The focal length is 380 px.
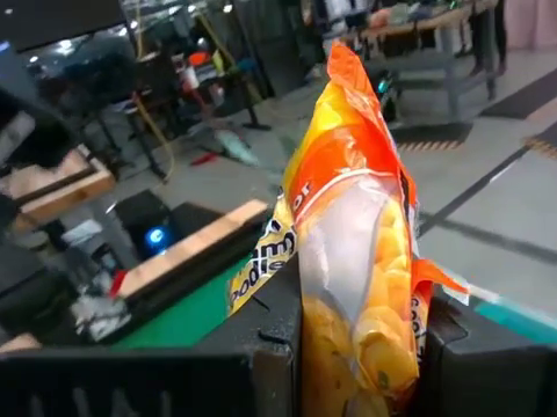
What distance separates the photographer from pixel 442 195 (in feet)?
7.505

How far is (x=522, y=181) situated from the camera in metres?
2.112

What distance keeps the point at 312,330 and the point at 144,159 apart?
16.750 ft

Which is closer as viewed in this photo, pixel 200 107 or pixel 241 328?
pixel 241 328

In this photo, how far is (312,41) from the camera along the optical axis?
17.495 feet

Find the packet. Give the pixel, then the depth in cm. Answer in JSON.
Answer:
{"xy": [357, 278], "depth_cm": 7.4}

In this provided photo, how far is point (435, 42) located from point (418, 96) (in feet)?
2.139

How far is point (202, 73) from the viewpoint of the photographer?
486.2 cm

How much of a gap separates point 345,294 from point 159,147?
5.143 metres

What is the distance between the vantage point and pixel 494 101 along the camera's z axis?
3.346 m

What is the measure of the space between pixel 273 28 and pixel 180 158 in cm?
214.3

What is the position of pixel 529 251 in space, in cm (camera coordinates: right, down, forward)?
(113.6, 19.7, 161.5)

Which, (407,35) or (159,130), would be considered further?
(159,130)

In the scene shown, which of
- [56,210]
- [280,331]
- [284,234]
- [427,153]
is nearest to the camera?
[280,331]

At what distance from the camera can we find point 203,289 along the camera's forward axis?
1.993 ft

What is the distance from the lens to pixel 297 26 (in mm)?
5228

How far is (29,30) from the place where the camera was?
13.304ft

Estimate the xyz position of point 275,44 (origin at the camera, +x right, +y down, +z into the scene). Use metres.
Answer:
(-0.032, -2.242, 5.192)
